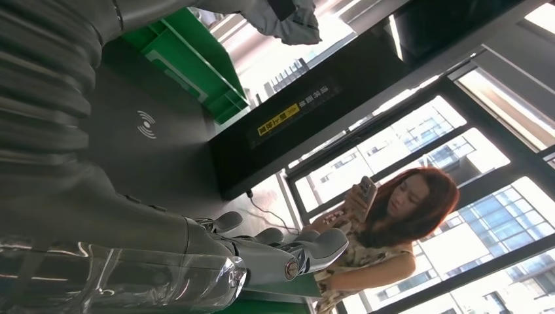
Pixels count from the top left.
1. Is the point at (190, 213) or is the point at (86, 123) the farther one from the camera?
the point at (190, 213)
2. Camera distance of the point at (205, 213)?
about 20.2 inches
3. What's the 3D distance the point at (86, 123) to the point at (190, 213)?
about 7.7 inches
